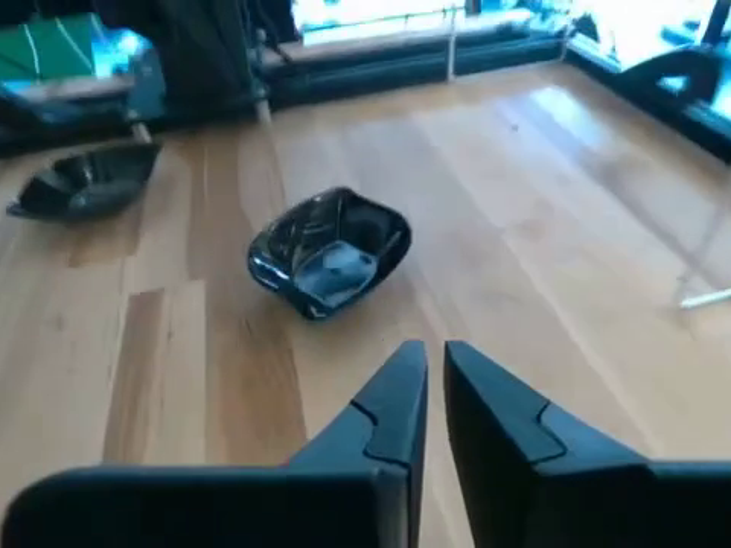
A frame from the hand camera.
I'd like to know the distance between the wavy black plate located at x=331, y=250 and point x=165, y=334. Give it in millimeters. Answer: about 99 mm
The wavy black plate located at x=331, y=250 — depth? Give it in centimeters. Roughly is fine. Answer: about 27 cm
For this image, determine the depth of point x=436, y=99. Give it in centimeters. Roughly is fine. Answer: about 46 cm
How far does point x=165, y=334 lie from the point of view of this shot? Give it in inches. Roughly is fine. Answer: about 11 in
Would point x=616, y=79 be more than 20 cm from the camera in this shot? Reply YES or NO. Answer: YES
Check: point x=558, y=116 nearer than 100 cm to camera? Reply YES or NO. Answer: YES
